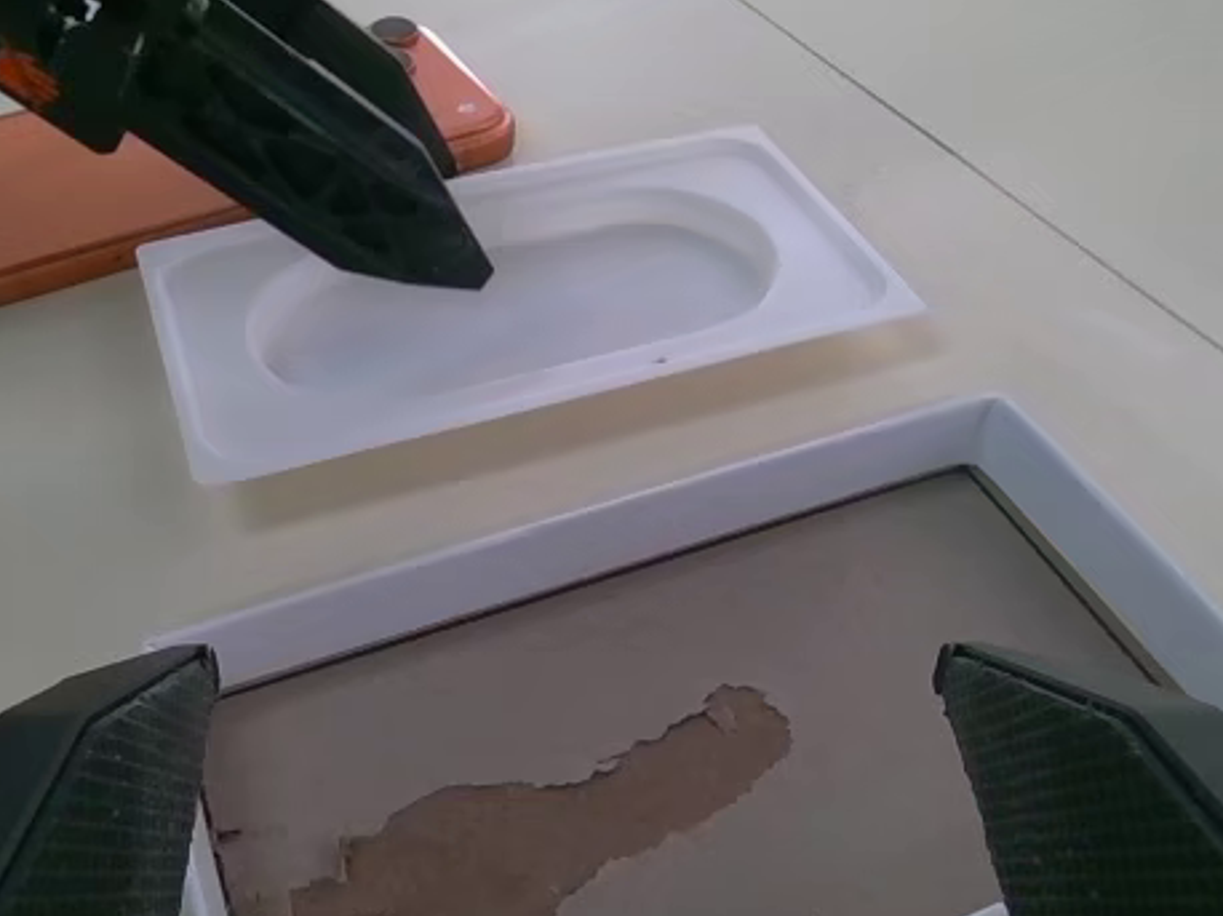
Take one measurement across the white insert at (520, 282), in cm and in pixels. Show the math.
Real span ~ 18.2 cm
Opposite edges: (165, 369), (832, 207)
Span in pixels = sqrt((832 - 165)**2 + (369 - 207)**2) = 686 px
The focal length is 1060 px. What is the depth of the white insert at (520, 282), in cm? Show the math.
Distance = focal length * real span / span in pixels = 1060 * 18.2 / 686 = 28.1 cm
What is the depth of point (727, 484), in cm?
21.9
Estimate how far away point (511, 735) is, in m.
0.19
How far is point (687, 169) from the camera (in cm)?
30.8
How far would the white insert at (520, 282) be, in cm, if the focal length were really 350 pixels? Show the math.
Distance = focal length * real span / span in pixels = 350 * 18.2 / 686 = 9.3 cm
